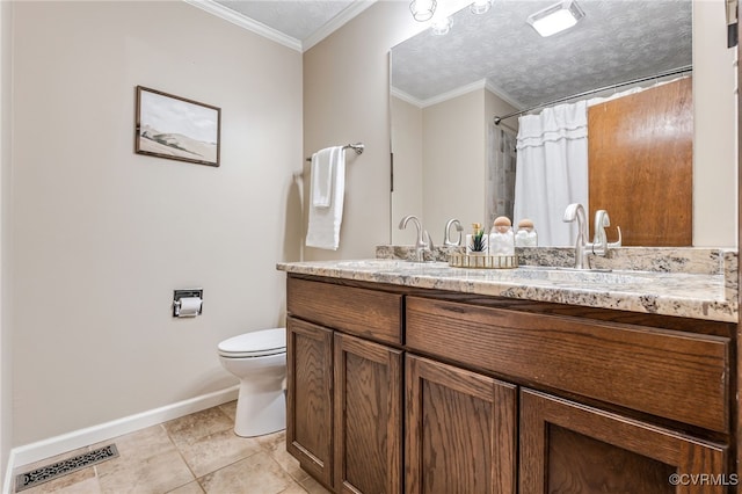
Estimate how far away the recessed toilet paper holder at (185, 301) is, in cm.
193.5
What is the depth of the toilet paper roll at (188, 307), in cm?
194.5
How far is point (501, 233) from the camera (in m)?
1.314
